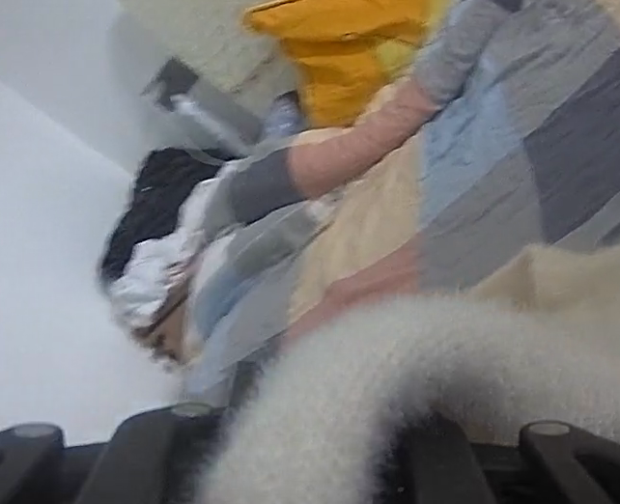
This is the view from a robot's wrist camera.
Q: Which of pixel (528, 76) or pixel (53, 368) is the shorter distance from the camera?
A: Pixel (528, 76) is nearer.
Q: Is pixel (183, 34) more remote from the camera than pixel (588, 0)? Return a boolean.
A: True
Q: Find out if pixel (62, 98) is farther than 10 feet from the camera
Return a boolean.
A: False
Q: Between pixel (183, 34) and pixel (53, 368), how far is it?
A: 2.6 feet or so.
